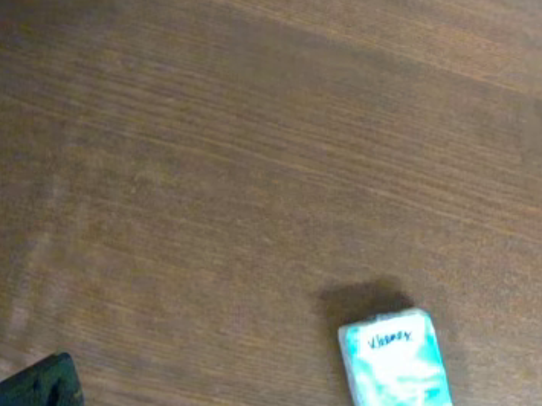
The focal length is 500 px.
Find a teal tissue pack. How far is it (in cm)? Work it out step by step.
Position in the image: (390, 345)
Edge pixels: (353, 395), (445, 374)
Apparent size = √((445 - 353)² + (395 - 374)²) = 94 px
Actual size ≈ 5.4 cm
Depth = focal length × actual size / apparent size = 500 × 5.4 / 94 = 28.7 cm
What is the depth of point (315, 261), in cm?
31.4
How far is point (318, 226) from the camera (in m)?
0.32
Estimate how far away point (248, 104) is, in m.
0.33
